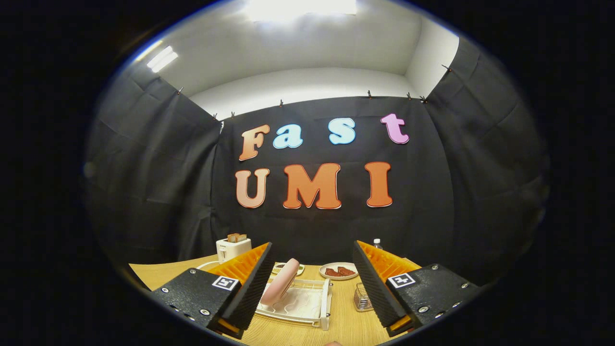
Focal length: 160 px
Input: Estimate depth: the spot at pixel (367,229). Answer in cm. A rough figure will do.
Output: 76 centimeters
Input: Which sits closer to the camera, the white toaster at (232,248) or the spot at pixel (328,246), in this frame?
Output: The white toaster at (232,248)
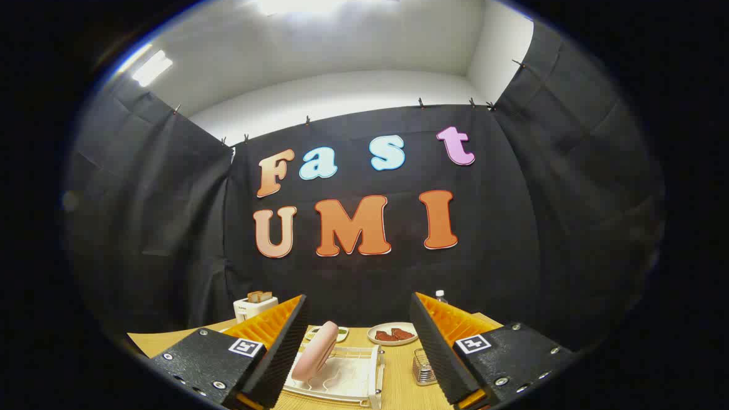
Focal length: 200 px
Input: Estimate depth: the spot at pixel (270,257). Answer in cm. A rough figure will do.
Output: 89 centimeters
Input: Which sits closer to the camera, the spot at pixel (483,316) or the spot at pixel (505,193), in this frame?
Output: The spot at pixel (483,316)
